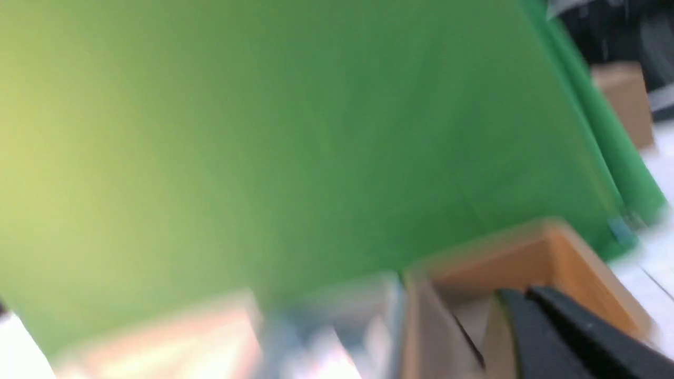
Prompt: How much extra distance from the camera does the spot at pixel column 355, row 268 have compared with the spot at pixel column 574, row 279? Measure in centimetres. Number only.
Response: 10.5

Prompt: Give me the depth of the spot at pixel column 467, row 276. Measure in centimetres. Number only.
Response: 67.2

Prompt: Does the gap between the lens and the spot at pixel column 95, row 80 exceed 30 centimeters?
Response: yes

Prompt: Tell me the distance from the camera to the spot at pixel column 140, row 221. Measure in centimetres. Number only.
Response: 68.1

